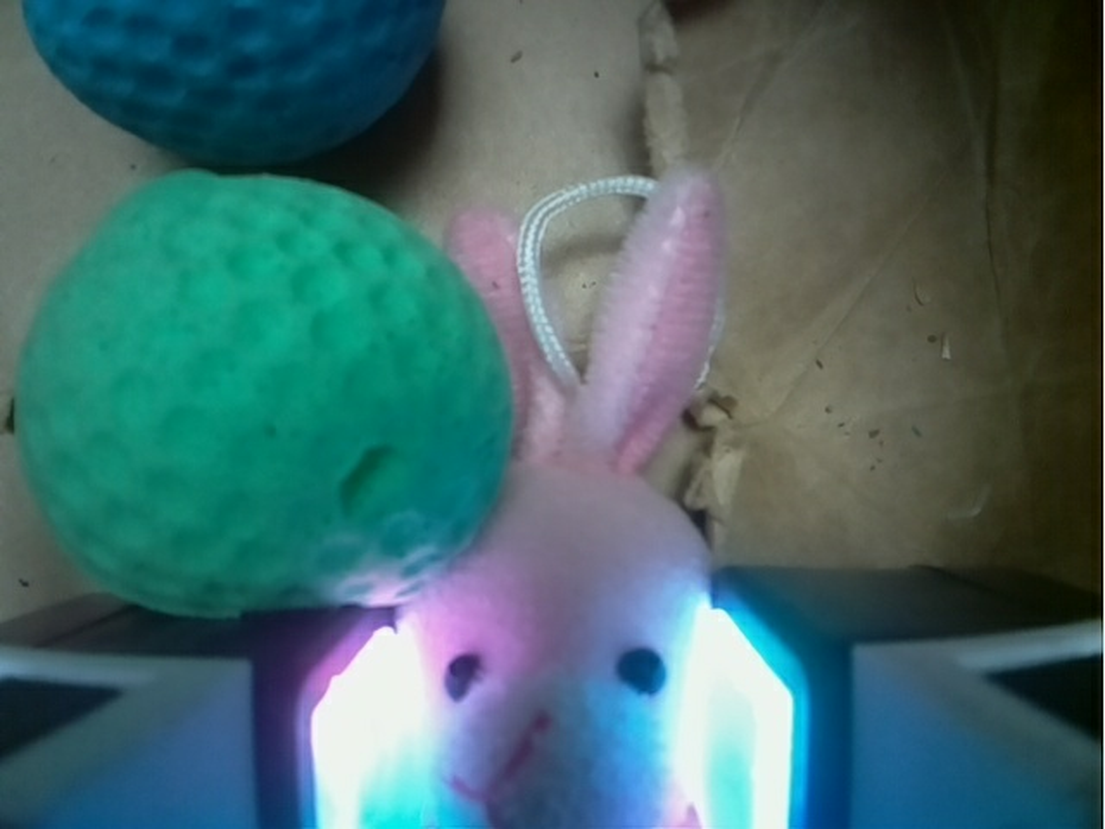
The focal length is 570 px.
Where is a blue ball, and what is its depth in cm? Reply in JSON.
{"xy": [233, 71], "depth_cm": 4.3}
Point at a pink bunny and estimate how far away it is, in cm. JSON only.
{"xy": [579, 589], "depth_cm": 5.4}
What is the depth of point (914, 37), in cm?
7.1
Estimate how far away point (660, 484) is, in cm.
7.1
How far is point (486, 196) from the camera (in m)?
0.069
